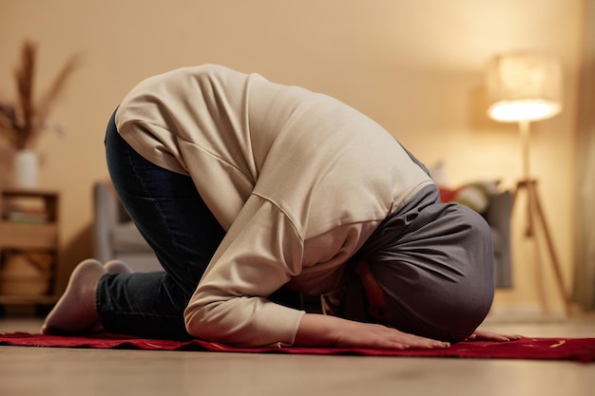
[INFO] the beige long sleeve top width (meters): 0.63
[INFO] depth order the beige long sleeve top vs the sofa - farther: sofa
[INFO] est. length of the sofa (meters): 1.88
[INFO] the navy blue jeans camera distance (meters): 2.73
